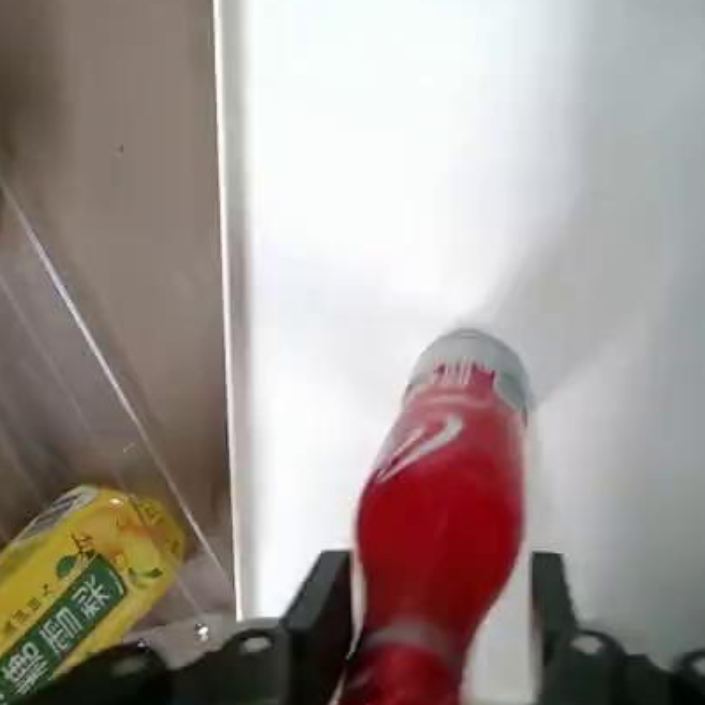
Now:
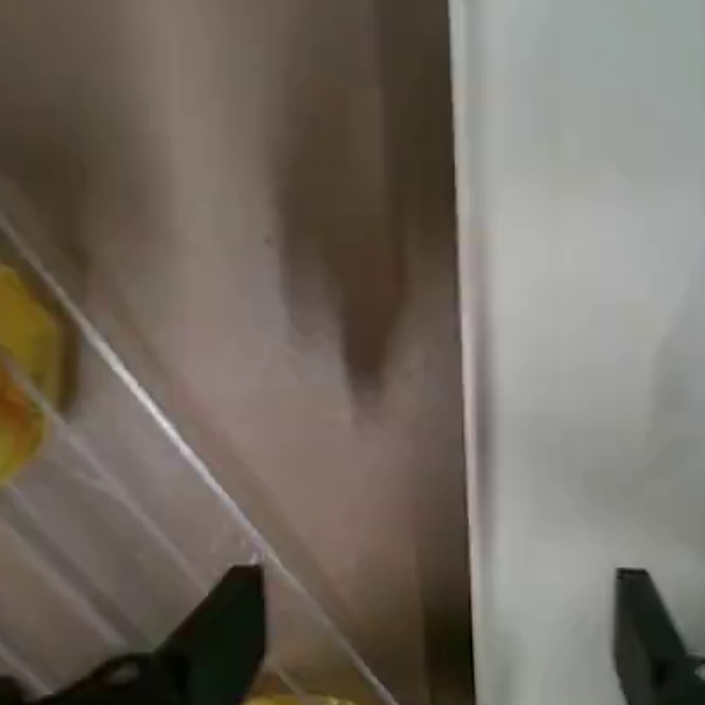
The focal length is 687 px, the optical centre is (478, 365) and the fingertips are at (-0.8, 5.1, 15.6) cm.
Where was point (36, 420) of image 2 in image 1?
out of view
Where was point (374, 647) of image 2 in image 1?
[175, 457]
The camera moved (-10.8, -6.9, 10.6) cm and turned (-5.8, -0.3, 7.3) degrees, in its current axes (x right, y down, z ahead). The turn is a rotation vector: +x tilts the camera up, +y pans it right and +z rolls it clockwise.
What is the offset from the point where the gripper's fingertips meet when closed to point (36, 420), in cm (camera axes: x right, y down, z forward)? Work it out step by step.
Match in image 1: out of view, so can't triangulate
Depth by eye ≈ 17.9 cm
Right of the camera ≈ -11.7 cm
Down from the camera ≈ 1.4 cm
Offset = (right, down, depth) - fingertips = (-11.7, 1.4, 17.9) - (-0.8, 5.1, 15.6) = (-10.9, -3.7, 2.3) cm
Between the fingers? no
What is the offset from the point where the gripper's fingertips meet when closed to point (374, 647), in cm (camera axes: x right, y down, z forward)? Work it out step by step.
Match in image 1: (175, 457)
Lens distortion: small
Without the rotation = (175, 457) rotated by (5.8, 0.3, -7.3) degrees = (192, 424)
Parallax in y = 424 - 647 = -223 px
Pixels from centre = 424 - 365 = 59 px
Depth = (focal length × move down - pixels from centre × move ahead) / parallax = (687 × (-6.9) - 59 × 10.6) / (-223) = (-4740.3 - 625.4) / (-223) = -5365.7 / (-223) = 24.1 cm
Right of the camera = (x - centre x) × depth / focal length = (374 - 478) × 24.1 / 687 = -3.6 cm
Down from the camera = (y - centre y) × depth / focal length = (647 - 365) × 24.1 / 687 = 9.9 cm
Offset = (right, down, depth) - fingertips = (-3.6, 9.9, 24.1) - (-0.8, 5.1, 15.6) = (-2.8, 4.8, 8.5) cm
Between the fingers? no
